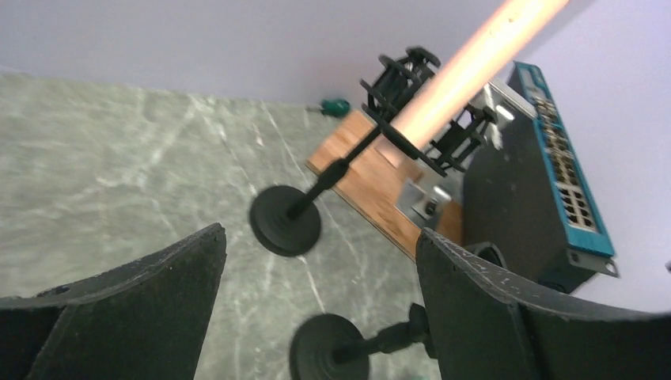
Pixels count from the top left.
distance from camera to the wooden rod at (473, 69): 9.5 inches
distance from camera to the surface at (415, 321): 11.5 inches
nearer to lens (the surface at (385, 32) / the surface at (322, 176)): the surface at (322, 176)
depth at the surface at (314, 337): 16.0 inches
